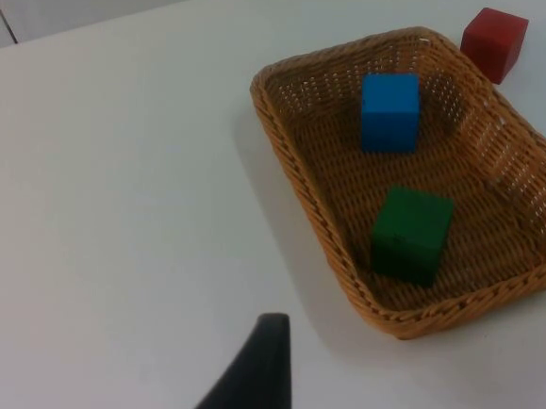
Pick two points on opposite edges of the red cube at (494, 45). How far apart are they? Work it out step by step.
Actual span ≈ 6.1 cm
Edge pixels: (463, 35), (518, 54)
Span in the image = √((518 - 463)² + (54 - 35)²) = 58 px
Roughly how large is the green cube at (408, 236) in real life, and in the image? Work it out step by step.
Actual span ≈ 6.7 cm
Edge pixels: (397, 277), (421, 191)
Span in the image = √((421 - 397)² + (277 - 191)²) = 89 px
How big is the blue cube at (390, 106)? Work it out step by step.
Actual span ≈ 6.8 cm
Edge pixels: (390, 74), (390, 151)
Span in the image = 151 - 74 = 77 px
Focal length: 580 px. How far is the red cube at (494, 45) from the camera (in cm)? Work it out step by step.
Depth = focal length × actual span / span in the image = 580 × 6.1 / 58 = 61.0 cm
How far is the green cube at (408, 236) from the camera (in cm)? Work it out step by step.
Depth = focal length × actual span / span in the image = 580 × 6.7 / 89 = 43.7 cm
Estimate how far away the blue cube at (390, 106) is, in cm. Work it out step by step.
Depth = focal length × actual span / span in the image = 580 × 6.8 / 77 = 51.2 cm
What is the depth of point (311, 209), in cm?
42.6
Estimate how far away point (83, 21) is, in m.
0.70
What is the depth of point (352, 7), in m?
0.71
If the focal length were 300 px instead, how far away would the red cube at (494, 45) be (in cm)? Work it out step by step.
Depth = focal length × actual span / span in the image = 300 × 6.1 / 58 = 31.6 cm
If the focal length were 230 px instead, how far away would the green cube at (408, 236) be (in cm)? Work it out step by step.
Depth = focal length × actual span / span in the image = 230 × 6.7 / 89 = 17.3 cm
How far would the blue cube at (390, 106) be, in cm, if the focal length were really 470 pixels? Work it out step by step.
Depth = focal length × actual span / span in the image = 470 × 6.8 / 77 = 41.5 cm
